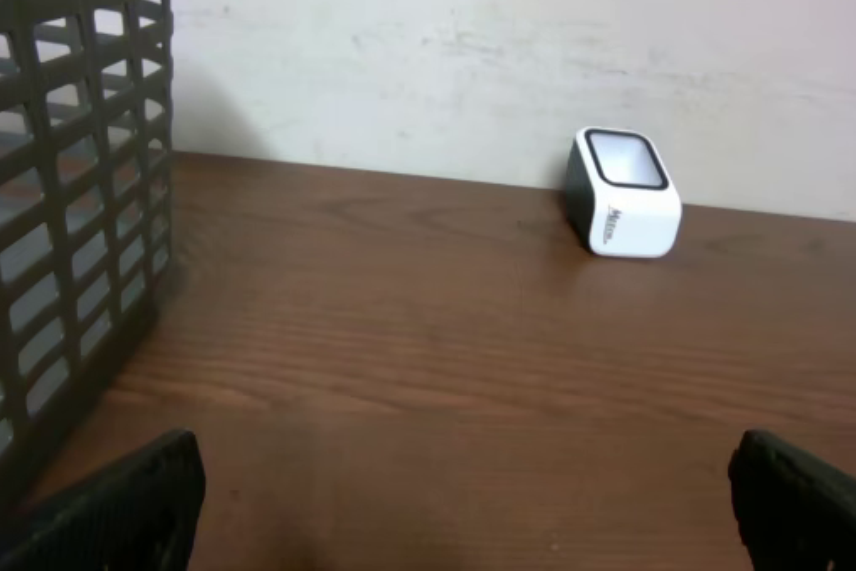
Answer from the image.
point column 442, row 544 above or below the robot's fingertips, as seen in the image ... below
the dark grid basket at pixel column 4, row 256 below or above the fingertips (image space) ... above
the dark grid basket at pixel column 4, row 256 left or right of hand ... left
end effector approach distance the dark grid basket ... 4.2 inches
